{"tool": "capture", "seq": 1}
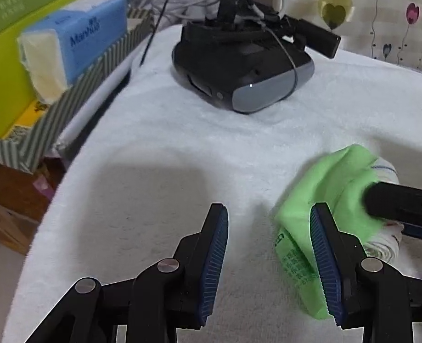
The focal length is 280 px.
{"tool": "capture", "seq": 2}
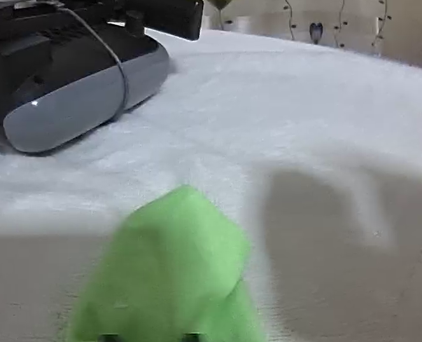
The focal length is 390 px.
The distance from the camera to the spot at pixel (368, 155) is 23.2 cm.
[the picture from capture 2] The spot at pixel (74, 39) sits 19.5 cm from the camera.
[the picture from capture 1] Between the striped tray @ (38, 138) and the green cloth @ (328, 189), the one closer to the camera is the green cloth.
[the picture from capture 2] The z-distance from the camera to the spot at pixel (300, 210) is 18.5 cm.
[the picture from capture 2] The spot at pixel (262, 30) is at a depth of 49.7 cm.
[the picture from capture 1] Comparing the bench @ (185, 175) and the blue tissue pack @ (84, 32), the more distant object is the blue tissue pack.
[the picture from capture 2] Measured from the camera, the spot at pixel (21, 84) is 17.1 cm away.
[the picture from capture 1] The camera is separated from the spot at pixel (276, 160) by 22.0 cm.
